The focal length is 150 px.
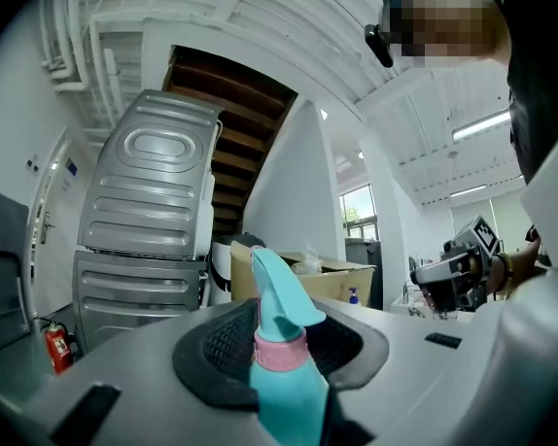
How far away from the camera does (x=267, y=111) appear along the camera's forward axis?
142.0cm

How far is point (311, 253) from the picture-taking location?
66.0 cm

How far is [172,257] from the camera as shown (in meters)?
0.465

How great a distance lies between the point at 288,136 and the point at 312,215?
1.088m

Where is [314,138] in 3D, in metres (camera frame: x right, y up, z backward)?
(0.326, 0.777, -1.234)

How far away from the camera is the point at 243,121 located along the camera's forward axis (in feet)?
4.540

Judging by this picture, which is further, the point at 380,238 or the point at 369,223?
the point at 369,223

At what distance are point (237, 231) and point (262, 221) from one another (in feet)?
2.318

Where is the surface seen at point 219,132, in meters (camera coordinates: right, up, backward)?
(-0.373, 0.578, -0.813)

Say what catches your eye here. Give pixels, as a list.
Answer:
- collar (280,350)

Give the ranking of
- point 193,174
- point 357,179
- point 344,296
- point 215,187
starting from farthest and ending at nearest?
1. point 357,179
2. point 215,187
3. point 193,174
4. point 344,296

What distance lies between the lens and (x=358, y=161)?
320.9 cm

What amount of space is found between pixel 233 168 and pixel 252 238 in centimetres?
95.5

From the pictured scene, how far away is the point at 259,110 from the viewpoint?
4.596 ft

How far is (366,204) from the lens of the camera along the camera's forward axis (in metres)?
5.056

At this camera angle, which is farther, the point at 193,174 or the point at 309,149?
the point at 309,149

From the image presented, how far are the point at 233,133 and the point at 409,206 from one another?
19.424 ft

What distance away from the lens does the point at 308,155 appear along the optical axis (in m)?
1.276
